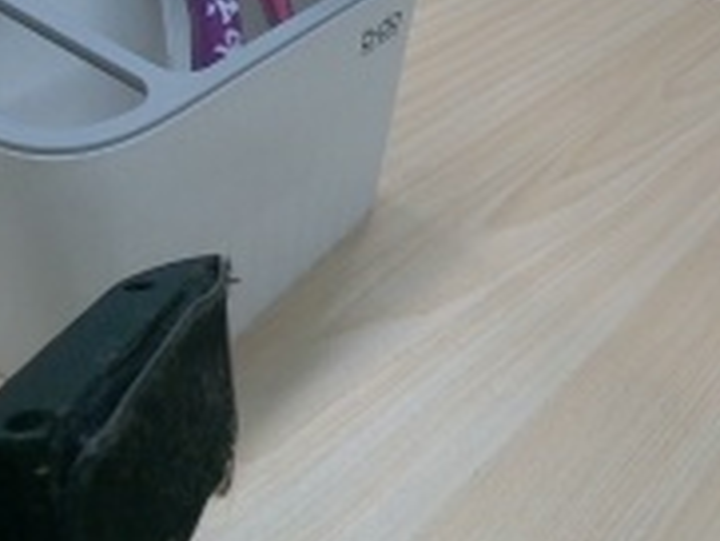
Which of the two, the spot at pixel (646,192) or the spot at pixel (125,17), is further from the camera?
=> spot at pixel (646,192)
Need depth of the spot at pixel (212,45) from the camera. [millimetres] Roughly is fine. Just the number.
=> 245
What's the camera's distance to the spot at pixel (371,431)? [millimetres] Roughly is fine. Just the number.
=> 273
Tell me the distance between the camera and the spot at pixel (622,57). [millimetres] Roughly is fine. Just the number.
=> 434
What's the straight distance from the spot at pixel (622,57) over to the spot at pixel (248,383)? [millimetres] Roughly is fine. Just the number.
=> 273
